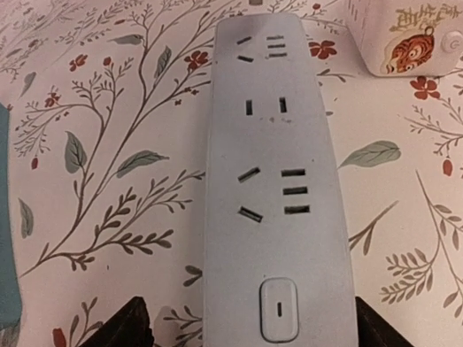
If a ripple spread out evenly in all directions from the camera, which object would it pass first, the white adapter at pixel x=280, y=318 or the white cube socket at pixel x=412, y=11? the white adapter
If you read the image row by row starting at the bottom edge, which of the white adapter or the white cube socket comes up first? the white adapter
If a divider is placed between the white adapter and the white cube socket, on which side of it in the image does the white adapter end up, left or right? left
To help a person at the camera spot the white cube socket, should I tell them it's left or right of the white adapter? right
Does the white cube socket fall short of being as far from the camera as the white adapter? no
